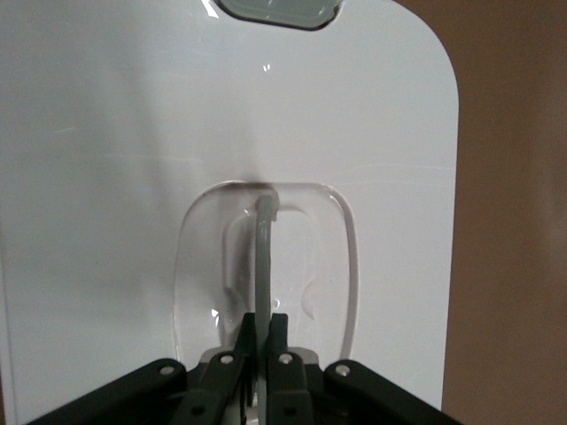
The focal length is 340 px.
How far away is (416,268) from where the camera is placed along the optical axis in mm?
210

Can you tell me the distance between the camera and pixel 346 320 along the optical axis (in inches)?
8.02

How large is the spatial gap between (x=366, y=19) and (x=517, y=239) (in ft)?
1.27

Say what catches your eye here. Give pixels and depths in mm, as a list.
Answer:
- thin grey handle [264, 258]: 149 mm

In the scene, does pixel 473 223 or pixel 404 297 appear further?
pixel 473 223

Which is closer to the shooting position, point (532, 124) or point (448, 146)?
point (448, 146)

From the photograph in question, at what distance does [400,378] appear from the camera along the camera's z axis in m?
0.22

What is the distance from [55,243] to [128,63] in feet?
0.27

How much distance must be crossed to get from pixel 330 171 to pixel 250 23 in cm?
7.9

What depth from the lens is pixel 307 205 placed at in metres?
0.18

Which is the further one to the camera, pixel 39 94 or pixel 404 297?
pixel 404 297

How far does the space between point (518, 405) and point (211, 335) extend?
1.665 ft

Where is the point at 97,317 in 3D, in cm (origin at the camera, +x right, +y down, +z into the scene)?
(-8.6, 4.6, 15.6)

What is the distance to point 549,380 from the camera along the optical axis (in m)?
0.49

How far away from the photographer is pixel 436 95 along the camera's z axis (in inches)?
7.57

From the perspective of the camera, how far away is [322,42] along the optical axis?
0.17 meters

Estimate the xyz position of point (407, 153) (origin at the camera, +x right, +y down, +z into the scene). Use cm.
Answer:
(6.9, -3.5, 19.3)

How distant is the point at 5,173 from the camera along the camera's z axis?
5.29 inches
